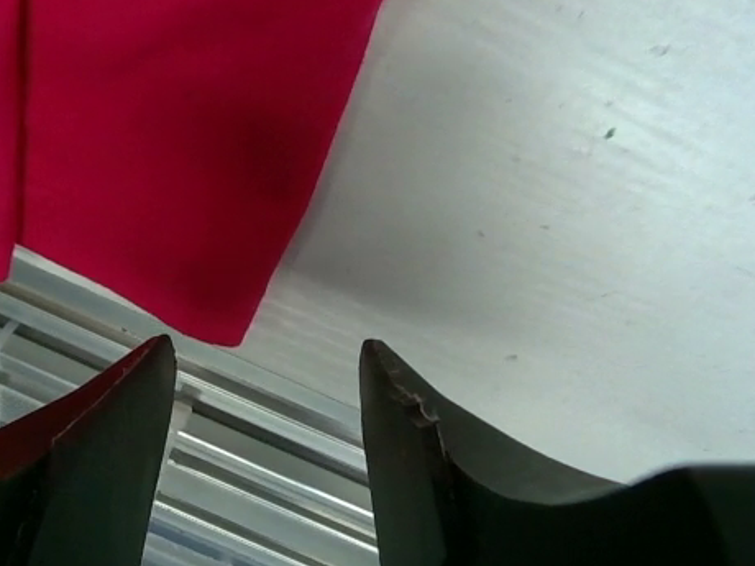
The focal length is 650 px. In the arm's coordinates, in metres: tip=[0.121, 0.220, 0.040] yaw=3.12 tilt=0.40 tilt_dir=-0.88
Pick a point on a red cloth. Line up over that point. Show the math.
Red cloth: at (202, 12)
Spot straight below the gripper: (296, 292)
Error right in the image ≈ -0.018 m
Error up in the image ≈ 0.071 m
Image right, in the arm's axes = (cos(yaw), sin(yaw)) = (cos(3.12), sin(3.12)) = (-1.000, 0.022)
Image up, in the arm's axes = (-sin(yaw), cos(yaw)) = (-0.022, -1.000)
Move = error right × image right + error up × image up = -0.018 × (-1.000, 0.022) + 0.071 × (-0.022, -1.000) = (0.016, -0.071) m
New position = tip + move = (0.121, 0.220) + (0.016, -0.071) = (0.137, 0.149) m
Length of the move = √(0.016² + (-0.071)²) = 0.073 m
Already lined up (within 0.02 m)? 0.073 ≥ 0.02, so no
